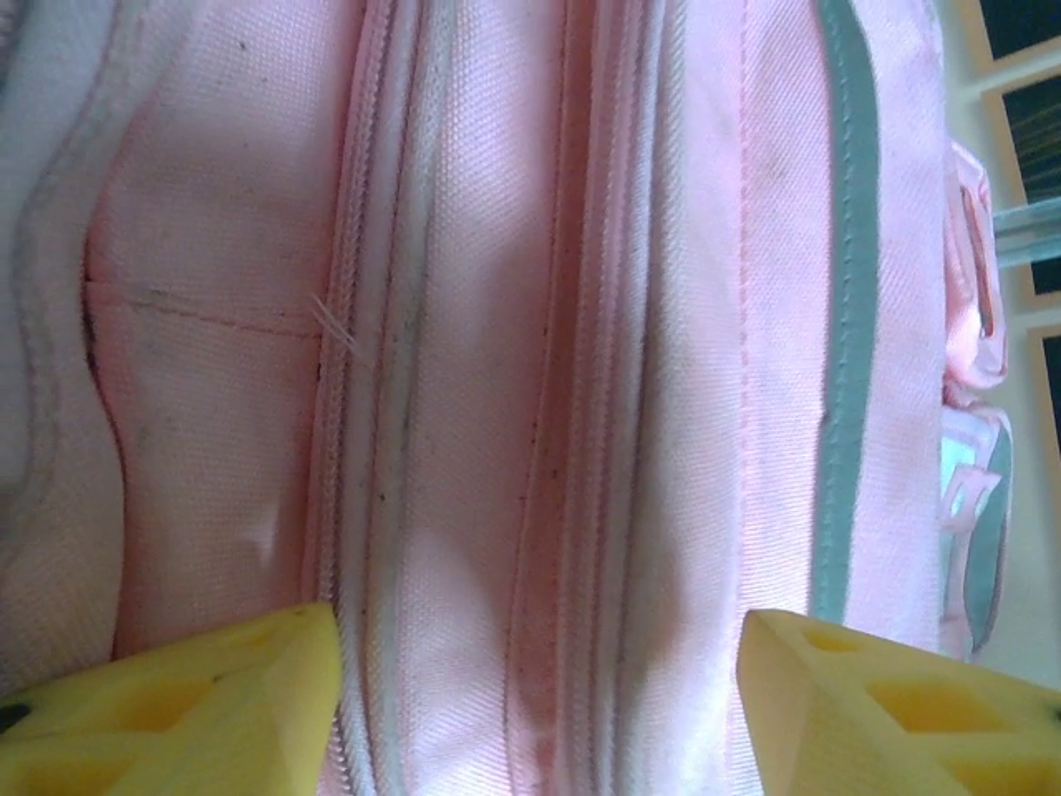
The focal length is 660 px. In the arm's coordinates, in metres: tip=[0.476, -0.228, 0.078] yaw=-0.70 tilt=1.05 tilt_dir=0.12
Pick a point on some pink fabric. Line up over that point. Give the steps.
Pink fabric: at (549, 332)
Spot straight below the gripper: (478, 634)
Offset right in the picture: about 0.002 m
Offset up in the picture: about 0.047 m
Picture right, in the arm's axes = (cos(yaw), sin(yaw)) = (cos(-0.70), sin(-0.70)) = (0.765, -0.644)
Picture up, in the arm's axes = (-sin(yaw), cos(yaw)) = (0.644, 0.765)
Move = offset right * picture right + offset up * picture up = 0.002 * (0.765, -0.644) + 0.047 * (0.644, 0.765) = (0.032, 0.035) m
Goal = tip + move = (0.476, -0.228) + (0.032, 0.035) = (0.508, -0.193) m
Distance to move = sqrt(0.032^2 + 0.035^2) = 0.047 m
Lined up before the move (within 0.02 m)? 0.047 >= 0.02, so no
